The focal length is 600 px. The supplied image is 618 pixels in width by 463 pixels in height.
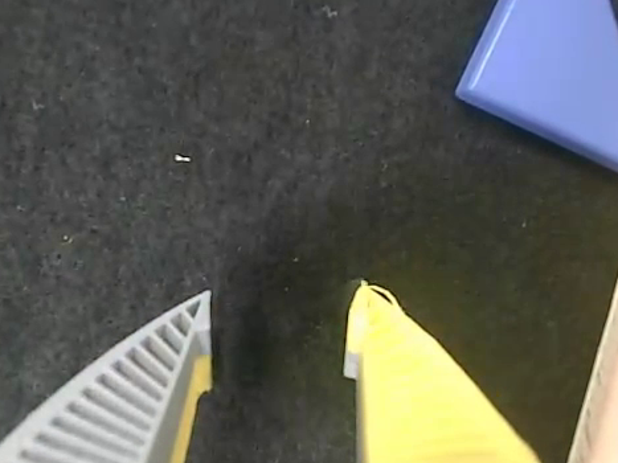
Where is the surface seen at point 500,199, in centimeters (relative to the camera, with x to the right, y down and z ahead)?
(4.3, -0.7, 14.0)

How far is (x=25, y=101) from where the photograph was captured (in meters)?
0.13

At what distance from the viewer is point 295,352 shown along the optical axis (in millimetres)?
139

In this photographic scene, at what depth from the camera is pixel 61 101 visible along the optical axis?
12.8cm

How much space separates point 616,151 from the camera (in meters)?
0.14

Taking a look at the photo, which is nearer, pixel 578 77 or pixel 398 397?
pixel 398 397

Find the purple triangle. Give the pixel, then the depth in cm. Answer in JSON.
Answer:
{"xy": [561, 69], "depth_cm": 13.3}

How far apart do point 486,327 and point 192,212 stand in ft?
0.23

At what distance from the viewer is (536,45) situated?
13.2 centimetres

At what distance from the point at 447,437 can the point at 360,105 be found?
73 mm

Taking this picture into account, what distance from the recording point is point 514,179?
140 millimetres

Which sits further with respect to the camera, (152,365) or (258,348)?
(258,348)

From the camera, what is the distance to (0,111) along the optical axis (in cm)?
12.6

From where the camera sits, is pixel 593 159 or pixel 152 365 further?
pixel 593 159

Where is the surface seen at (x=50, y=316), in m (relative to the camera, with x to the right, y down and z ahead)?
(-0.058, 0.019, 0.132)

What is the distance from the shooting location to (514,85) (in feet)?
0.43

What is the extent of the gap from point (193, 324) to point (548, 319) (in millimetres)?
82

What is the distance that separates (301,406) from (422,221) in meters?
0.05
